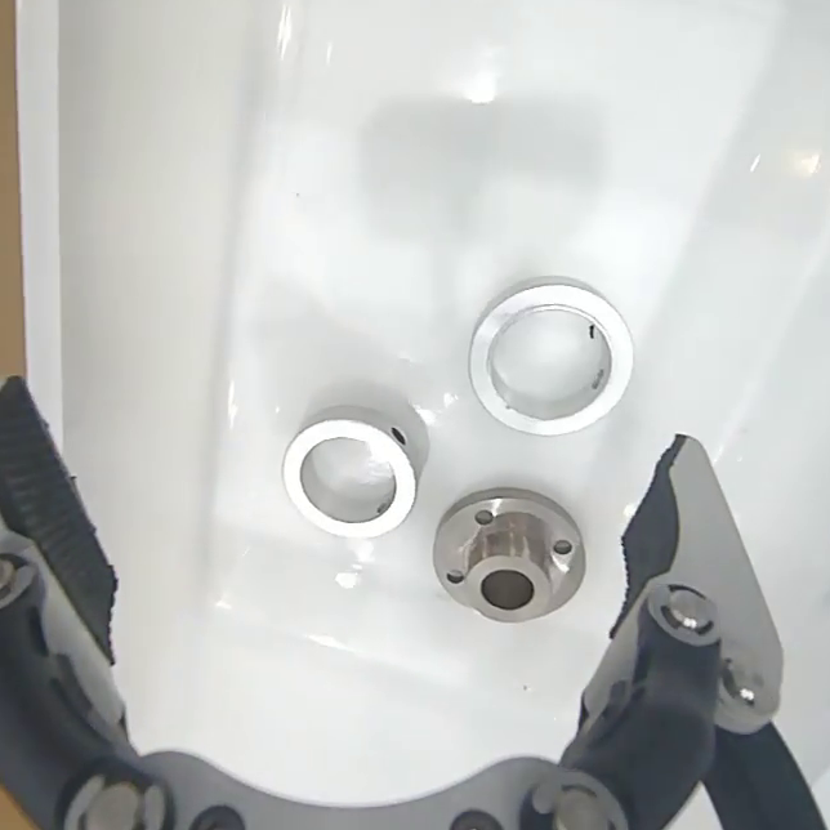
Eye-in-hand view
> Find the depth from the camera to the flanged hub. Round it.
21 cm
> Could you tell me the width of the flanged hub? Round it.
5 cm
